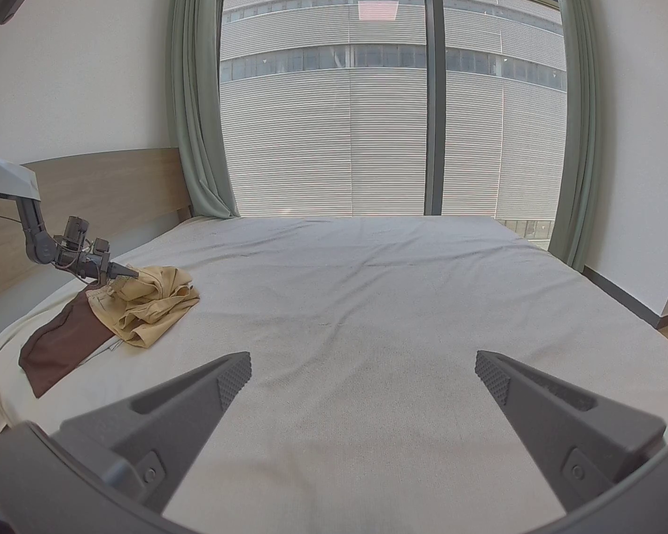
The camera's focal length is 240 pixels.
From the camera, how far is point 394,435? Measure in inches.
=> About 12.2 in
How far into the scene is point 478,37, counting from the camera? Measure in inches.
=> About 35.6 in
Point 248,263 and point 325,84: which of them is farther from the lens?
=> Point 325,84
